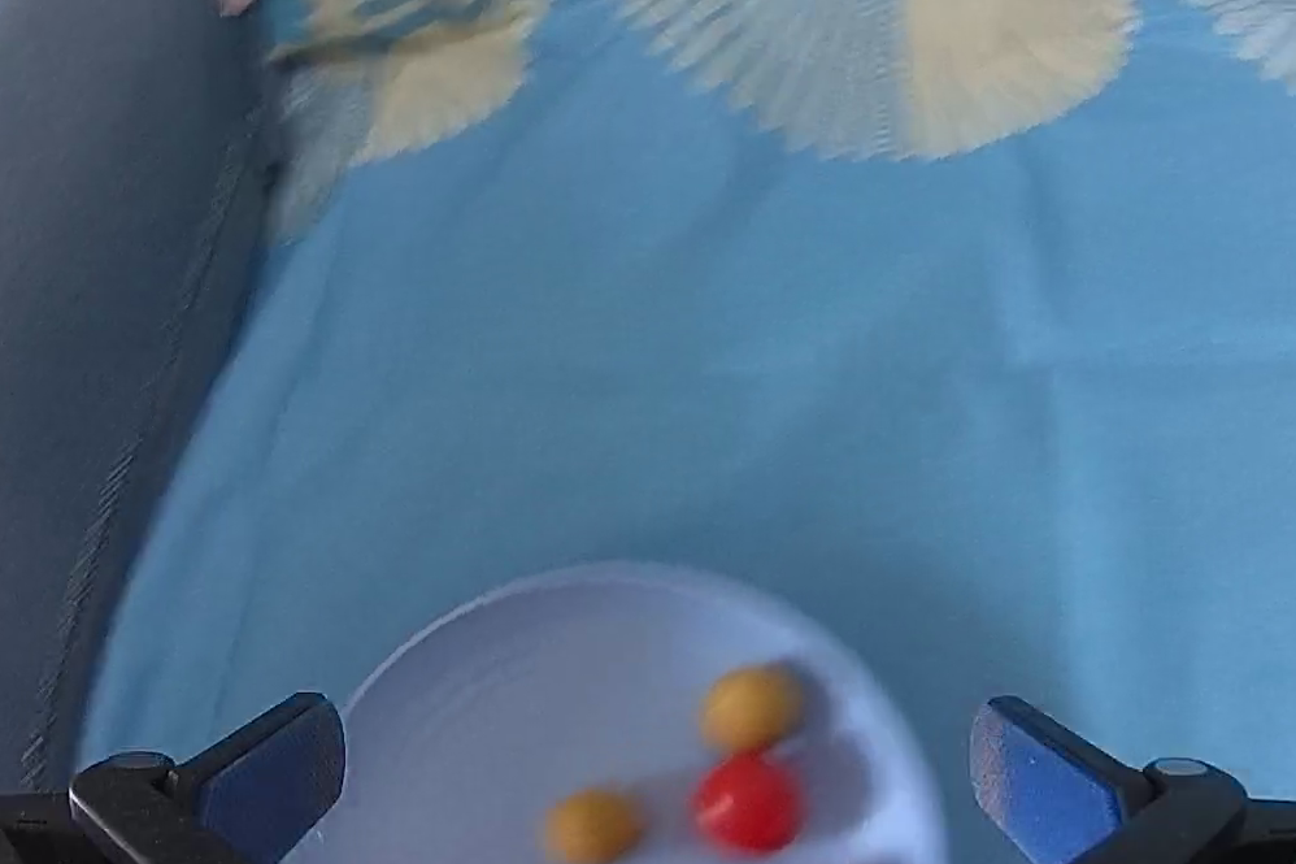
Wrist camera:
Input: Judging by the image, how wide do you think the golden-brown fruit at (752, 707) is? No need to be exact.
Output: About 0.03 m
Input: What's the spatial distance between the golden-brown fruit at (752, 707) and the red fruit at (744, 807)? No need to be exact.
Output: About 0.03 m
